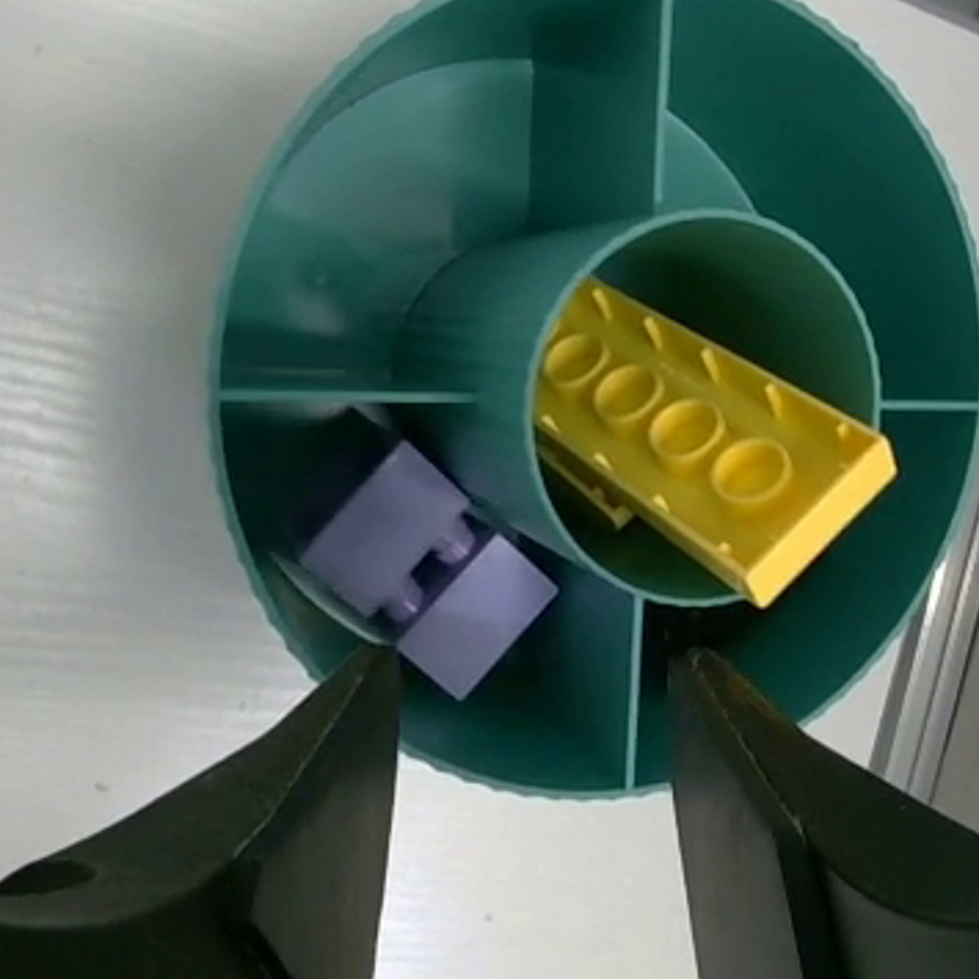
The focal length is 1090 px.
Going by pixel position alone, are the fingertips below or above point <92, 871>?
above
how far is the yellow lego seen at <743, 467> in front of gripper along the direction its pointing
39mm
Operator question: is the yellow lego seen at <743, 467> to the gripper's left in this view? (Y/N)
N
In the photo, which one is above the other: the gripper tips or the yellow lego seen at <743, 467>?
the yellow lego seen at <743, 467>
